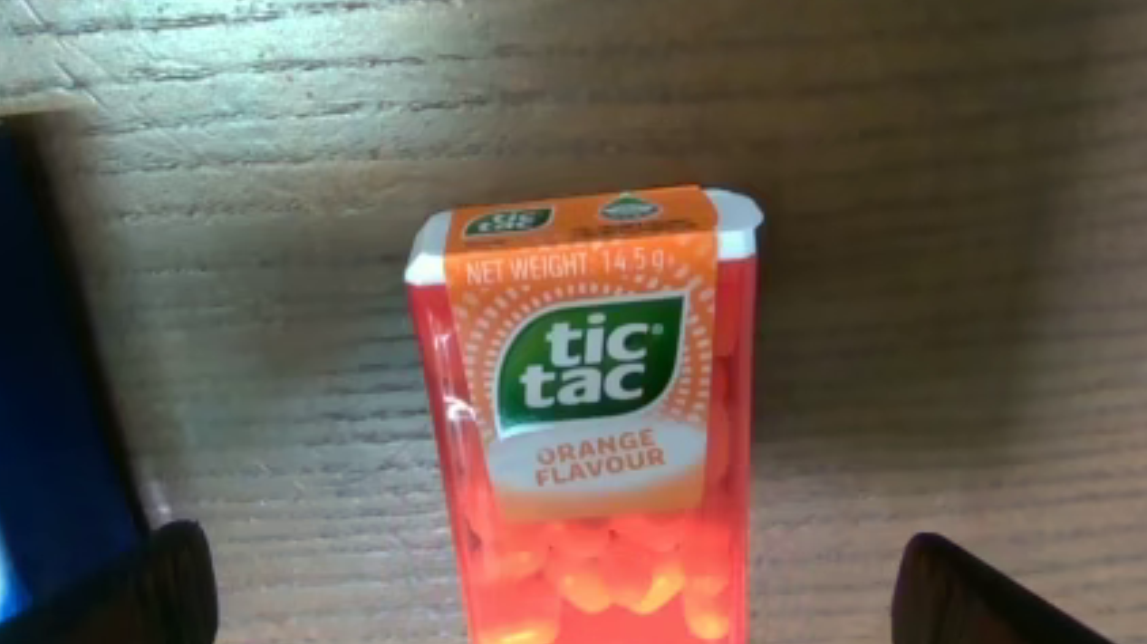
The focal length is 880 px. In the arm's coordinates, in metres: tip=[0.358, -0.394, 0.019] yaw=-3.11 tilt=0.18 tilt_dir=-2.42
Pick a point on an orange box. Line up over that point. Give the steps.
Orange box: at (583, 294)
Spot straight below the gripper: (532, 537)
Offset right in the picture ≈ 0.006 m
Offset up in the picture ≈ 0.031 m
Picture right, in the arm's axes = (cos(yaw), sin(yaw)) = (cos(-3.11), sin(-3.11)) = (-1.000, -0.032)
Picture up, in the arm's axes = (-sin(yaw), cos(yaw)) = (0.032, -1.000)
Move = offset right × picture right + offset up × picture up = 0.006 × (-1.000, -0.032) + 0.031 × (0.032, -1.000) = (-0.005, -0.031) m
Target = tip + move = (0.358, -0.394) + (-0.005, -0.031) = (0.353, -0.425) m
Distance to move = √((-0.005)² + (-0.031)²) = 0.031 m
Lined up to begin with (within 0.02 m)? 0.031 ≥ 0.02, so no
